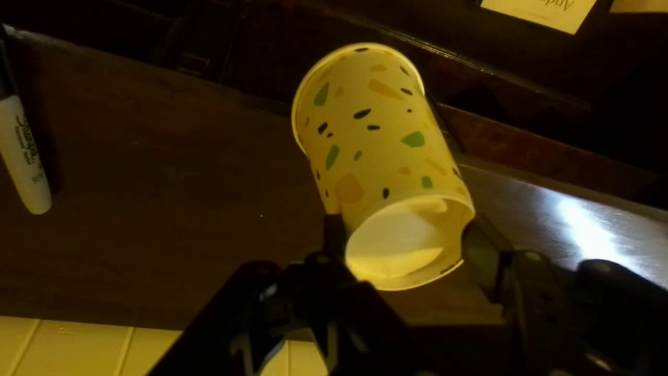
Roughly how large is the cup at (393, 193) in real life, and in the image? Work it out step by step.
Physical size ~ 13.0 cm
Endpoints: (335, 51), (429, 281)
Size in the image = sqrt((429 - 335)**2 + (281 - 51)**2) = 248 px
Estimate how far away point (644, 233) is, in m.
0.360
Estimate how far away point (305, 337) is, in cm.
42.8
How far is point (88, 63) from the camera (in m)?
0.207
